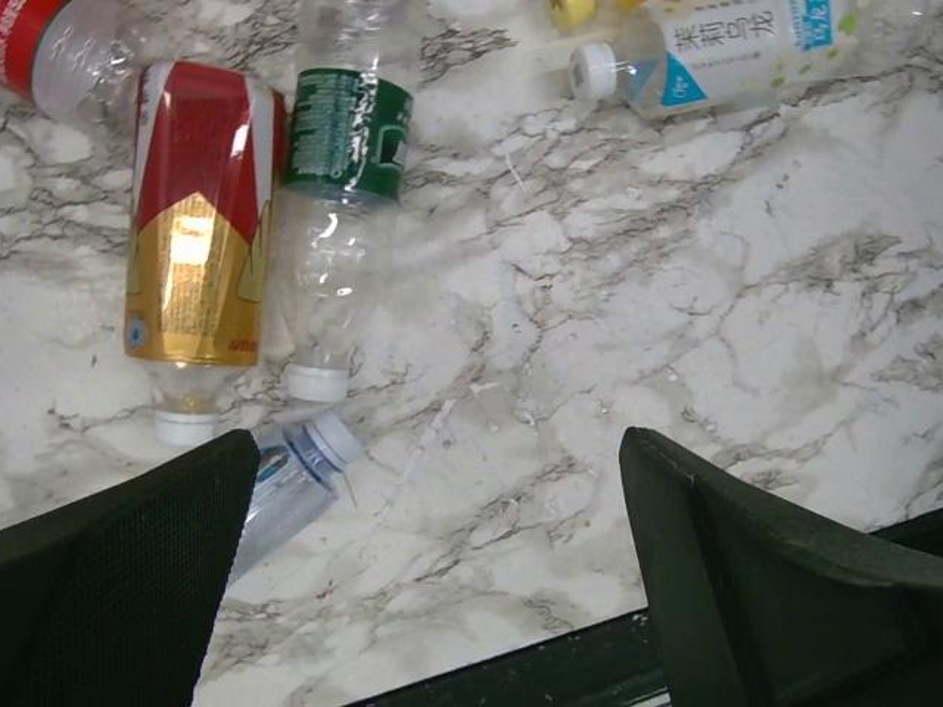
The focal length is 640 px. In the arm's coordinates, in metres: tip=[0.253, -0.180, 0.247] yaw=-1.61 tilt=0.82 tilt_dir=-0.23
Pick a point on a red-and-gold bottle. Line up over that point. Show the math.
Red-and-gold bottle: pixel (196, 249)
Where the gripper would land: (373, 362)
Gap right in the picture ≈ -0.084 m
Gap up in the picture ≈ 0.060 m
Picture right, in the arm's axes = (cos(yaw), sin(yaw)) = (cos(-1.61), sin(-1.61)) = (-0.039, -0.999)
Picture up, in the arm's axes = (-sin(yaw), cos(yaw)) = (0.999, -0.039)
Move = gap right * picture right + gap up * picture up = -0.084 * (-0.039, -0.999) + 0.060 * (0.999, -0.039) = (0.063, 0.082) m
Target = tip + move = (0.253, -0.180) + (0.063, 0.082) = (0.316, -0.098) m
Length of the move = sqrt(0.063^2 + 0.082^2) = 0.103 m
Already lined up (within 0.02 m)? 0.103 >= 0.02, so no
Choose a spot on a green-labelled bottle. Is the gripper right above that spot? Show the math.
Green-labelled bottle: pixel (338, 223)
Where the gripper would land: (373, 362)
Gap right in the picture ≈ -0.019 m
Gap up in the picture ≈ 0.078 m
Picture right, in the arm's axes = (cos(yaw), sin(yaw)) = (cos(-1.61), sin(-1.61)) = (-0.039, -0.999)
Picture up, in the arm's axes = (-sin(yaw), cos(yaw)) = (0.999, -0.039)
Move = gap right * picture right + gap up * picture up = -0.019 * (-0.039, -0.999) + 0.078 * (0.999, -0.039) = (0.079, 0.016) m
Target = tip + move = (0.253, -0.180) + (0.079, 0.016) = (0.332, -0.164) m
Length of the move = sqrt(0.079^2 + 0.016^2) = 0.081 m
Lined up (within 0.02 m)? 0.081 >= 0.02, so no
